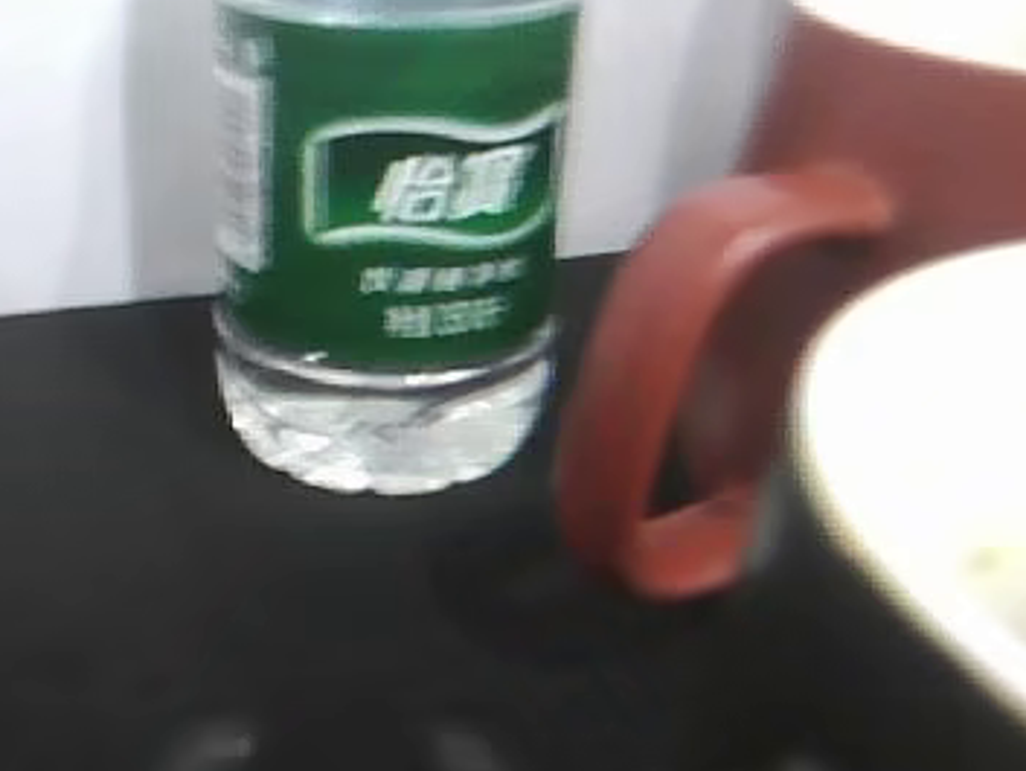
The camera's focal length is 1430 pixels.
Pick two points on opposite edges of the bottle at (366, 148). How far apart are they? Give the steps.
Physical size ≈ 5.4 cm
Endpoints: (219, 148), (562, 148)
Size in the image = 562 − 219 = 343 px
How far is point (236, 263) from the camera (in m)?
0.231
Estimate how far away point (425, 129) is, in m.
0.210
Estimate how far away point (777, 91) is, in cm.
19.7
